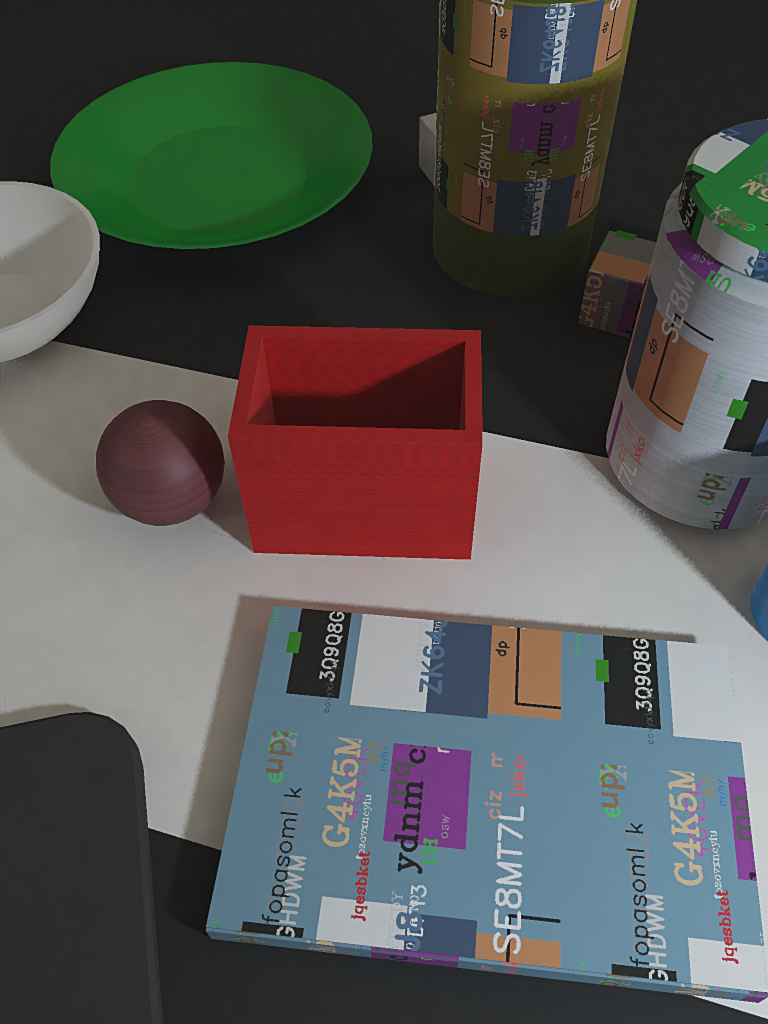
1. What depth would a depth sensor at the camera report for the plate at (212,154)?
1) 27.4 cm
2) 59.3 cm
2)
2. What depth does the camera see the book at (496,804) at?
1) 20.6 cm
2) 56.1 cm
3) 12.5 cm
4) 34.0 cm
4)
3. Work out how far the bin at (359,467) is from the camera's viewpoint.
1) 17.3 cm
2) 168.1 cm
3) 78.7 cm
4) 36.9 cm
4)
